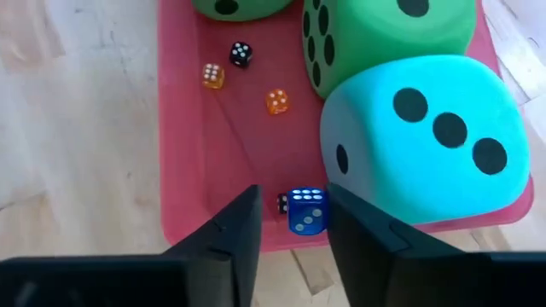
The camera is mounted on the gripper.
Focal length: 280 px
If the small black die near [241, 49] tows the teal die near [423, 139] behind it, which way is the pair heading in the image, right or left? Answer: left
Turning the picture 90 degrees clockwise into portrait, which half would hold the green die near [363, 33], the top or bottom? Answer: bottom
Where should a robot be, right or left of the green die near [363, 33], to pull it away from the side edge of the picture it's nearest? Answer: left
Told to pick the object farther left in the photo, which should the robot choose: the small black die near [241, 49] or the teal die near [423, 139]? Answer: the small black die
